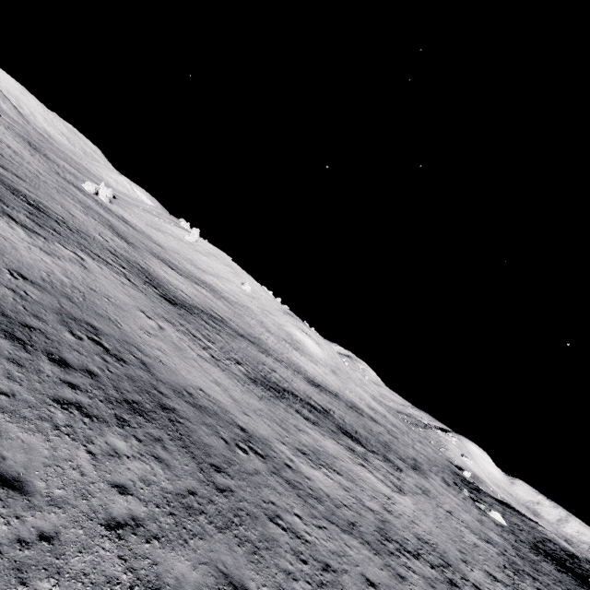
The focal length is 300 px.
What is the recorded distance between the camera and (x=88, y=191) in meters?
66.1

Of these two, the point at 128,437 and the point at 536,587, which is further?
the point at 536,587

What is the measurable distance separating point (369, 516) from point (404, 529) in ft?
13.3

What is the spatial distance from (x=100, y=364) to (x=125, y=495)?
6079 millimetres

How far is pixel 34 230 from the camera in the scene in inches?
834

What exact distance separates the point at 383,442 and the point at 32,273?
156 ft

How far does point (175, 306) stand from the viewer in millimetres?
30312

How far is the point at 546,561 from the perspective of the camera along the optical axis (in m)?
44.8

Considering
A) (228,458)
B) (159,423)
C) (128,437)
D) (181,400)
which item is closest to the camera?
(128,437)

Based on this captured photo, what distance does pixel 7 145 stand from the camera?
155 ft

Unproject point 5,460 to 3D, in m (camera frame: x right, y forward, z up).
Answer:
(-6.22, 6.33, -3.55)

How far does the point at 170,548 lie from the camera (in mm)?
7102

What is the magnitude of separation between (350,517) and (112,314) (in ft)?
56.1

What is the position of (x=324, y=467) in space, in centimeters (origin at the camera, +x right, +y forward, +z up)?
(184, 1873, -1098)

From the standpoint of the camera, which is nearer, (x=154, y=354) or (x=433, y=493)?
(x=154, y=354)

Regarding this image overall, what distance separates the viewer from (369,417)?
62500 mm

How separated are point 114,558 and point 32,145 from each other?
8951cm

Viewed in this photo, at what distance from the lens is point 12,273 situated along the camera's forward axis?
1359 centimetres

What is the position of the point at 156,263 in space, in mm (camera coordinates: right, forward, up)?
(-21693, 46125, 4973)

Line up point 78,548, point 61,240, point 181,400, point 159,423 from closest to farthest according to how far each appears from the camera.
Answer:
point 78,548 → point 159,423 → point 181,400 → point 61,240

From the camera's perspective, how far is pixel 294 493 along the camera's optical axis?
13.4 meters

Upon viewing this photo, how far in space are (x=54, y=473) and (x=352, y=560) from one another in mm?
11443

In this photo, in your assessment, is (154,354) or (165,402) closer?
(165,402)
